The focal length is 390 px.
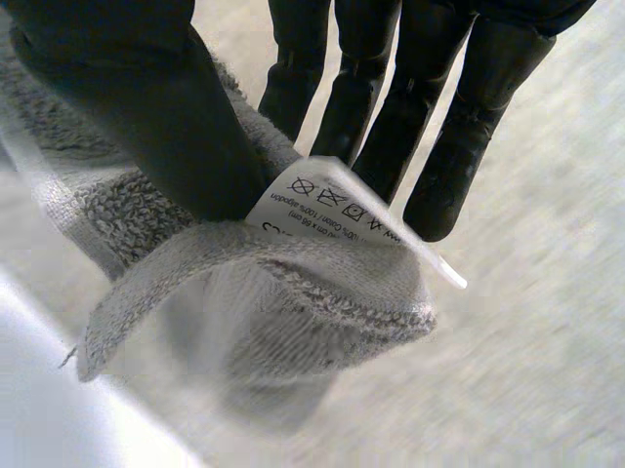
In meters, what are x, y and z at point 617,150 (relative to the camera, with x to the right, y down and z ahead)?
(0.425, -0.111, 0.524)

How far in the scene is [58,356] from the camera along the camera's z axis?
54.8 centimetres

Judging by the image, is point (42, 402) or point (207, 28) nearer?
point (42, 402)

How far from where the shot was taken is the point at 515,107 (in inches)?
21.69

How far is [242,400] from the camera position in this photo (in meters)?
0.554

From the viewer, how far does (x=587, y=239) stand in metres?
0.517

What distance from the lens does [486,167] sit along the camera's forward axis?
0.548 m

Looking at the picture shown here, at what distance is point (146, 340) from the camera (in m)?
0.584

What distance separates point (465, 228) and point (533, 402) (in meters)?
0.244

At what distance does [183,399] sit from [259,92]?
485mm

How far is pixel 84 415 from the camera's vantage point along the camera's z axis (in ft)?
1.614

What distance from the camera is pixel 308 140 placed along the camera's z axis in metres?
0.591

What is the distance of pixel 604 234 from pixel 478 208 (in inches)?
6.57

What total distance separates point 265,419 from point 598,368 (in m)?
0.451

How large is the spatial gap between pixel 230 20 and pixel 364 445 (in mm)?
685

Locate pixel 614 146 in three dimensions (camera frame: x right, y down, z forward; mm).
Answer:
(422, -116, 525)

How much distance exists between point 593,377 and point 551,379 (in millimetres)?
51

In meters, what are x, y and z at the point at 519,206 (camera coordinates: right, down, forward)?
(0.294, -0.034, 0.535)

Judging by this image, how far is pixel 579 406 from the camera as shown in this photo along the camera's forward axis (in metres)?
0.493
